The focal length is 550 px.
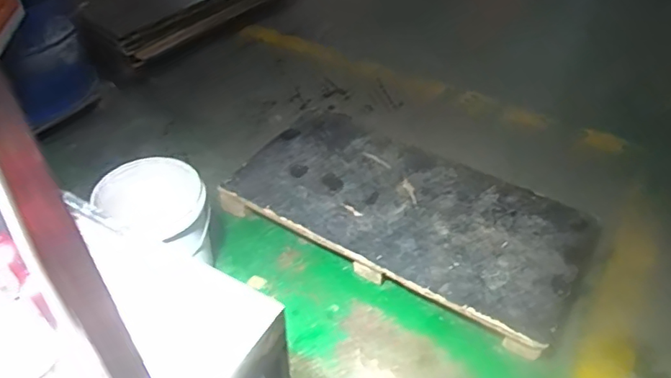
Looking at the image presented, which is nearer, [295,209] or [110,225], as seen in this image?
[110,225]

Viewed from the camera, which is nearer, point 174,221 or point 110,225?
point 110,225

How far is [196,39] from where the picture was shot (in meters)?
2.755

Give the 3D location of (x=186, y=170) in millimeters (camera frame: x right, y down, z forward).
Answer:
(-439, -55, 1621)

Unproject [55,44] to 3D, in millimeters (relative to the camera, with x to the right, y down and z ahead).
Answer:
(-1053, -543, 2097)

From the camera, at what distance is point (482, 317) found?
1.618m

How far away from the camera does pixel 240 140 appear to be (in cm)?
244.5

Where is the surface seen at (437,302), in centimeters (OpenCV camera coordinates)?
(31.5, 35.0, 167.9)

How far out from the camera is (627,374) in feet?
5.143

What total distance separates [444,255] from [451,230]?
0.112 meters

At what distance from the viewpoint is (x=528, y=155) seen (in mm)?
2498

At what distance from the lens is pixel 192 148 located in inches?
94.10

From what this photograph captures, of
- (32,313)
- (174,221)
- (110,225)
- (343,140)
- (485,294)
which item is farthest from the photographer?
(343,140)

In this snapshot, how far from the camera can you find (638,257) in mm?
1927

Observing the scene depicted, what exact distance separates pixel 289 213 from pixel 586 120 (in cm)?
159.3

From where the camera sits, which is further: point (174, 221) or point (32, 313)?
point (174, 221)

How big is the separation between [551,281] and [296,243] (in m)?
0.852

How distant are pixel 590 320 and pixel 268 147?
50.97 inches

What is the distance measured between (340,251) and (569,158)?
1.282 m

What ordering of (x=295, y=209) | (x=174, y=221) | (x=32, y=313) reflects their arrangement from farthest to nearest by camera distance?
(x=295, y=209), (x=174, y=221), (x=32, y=313)

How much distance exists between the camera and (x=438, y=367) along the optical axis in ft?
5.261

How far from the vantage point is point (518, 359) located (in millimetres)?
1576

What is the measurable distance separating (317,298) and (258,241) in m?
0.320
